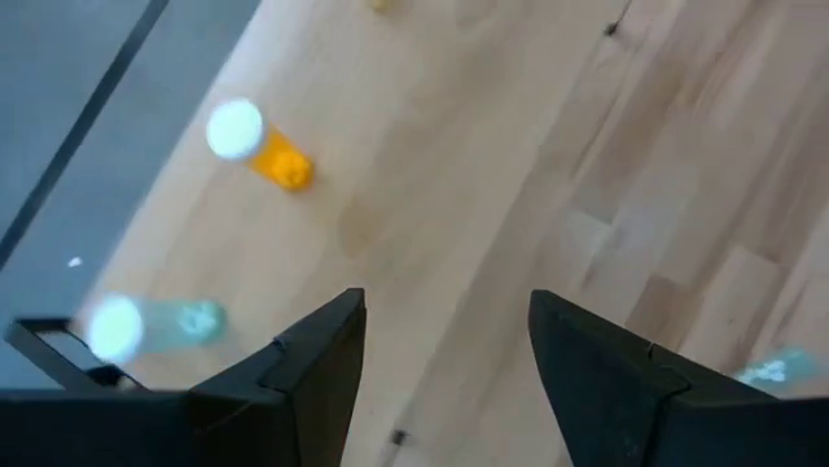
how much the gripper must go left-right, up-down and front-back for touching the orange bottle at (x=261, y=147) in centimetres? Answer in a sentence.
Relative to the jaws and in their own frame, the orange bottle at (x=261, y=147) is 8 cm to the left, 3 cm up and 9 cm forward.
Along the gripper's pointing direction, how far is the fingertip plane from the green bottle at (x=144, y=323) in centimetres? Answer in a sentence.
The green bottle at (x=144, y=323) lies ahead of the gripper tips, along the gripper axis, by 5 cm.
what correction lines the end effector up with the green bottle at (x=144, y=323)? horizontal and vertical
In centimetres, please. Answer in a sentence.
To line the gripper up with the green bottle at (x=144, y=323), it should move 12 cm to the left and 4 cm down.
